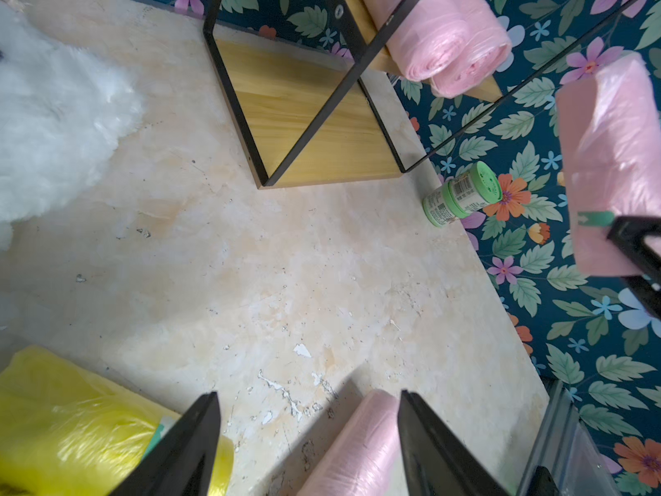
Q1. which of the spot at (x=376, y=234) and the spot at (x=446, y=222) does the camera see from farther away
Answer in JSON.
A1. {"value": "spot at (x=446, y=222)"}

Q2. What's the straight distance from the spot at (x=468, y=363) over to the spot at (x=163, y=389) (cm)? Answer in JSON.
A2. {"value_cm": 41.6}

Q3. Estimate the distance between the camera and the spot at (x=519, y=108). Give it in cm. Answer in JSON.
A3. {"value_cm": 56.3}

